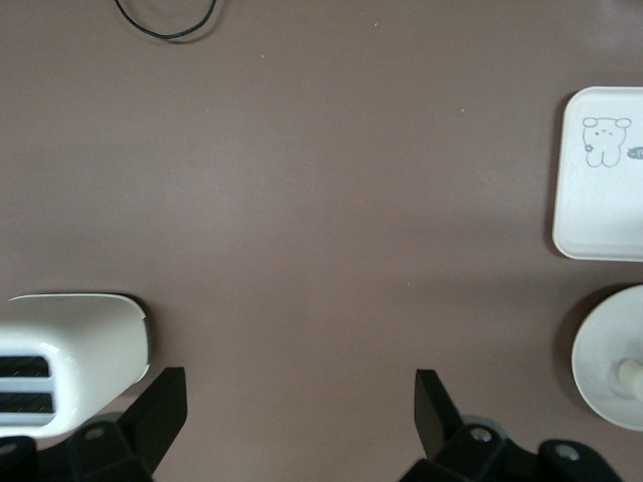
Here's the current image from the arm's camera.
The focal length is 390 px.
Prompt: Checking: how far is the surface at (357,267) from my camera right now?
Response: 54.0 cm

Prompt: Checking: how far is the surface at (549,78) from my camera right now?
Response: 50.0 cm

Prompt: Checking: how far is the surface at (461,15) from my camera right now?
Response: 49.9 cm

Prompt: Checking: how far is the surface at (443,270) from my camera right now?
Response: 53.4 cm

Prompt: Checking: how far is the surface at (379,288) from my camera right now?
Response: 54.1 cm

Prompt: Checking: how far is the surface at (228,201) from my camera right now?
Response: 54.1 cm

